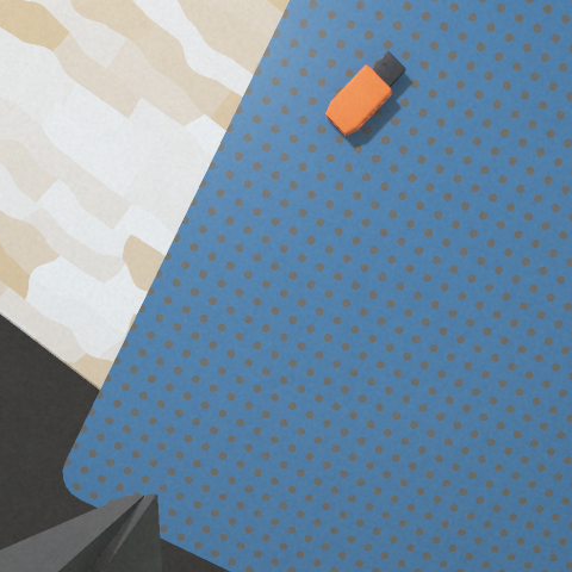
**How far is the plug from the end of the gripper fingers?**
20.4 centimetres

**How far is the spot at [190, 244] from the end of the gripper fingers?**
20.5 centimetres

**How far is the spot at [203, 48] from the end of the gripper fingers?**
24.3 centimetres

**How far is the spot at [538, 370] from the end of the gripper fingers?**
19.2 centimetres

